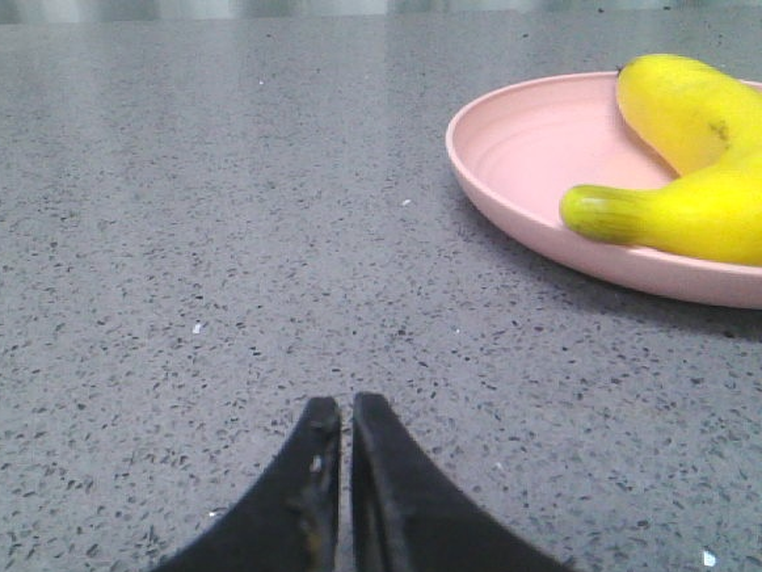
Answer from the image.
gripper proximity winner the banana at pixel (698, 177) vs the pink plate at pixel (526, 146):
the banana
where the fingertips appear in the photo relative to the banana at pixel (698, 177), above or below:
below
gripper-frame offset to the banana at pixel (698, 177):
right 11.6 cm, up 3.2 cm, forward 10.9 cm
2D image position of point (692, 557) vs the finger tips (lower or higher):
lower
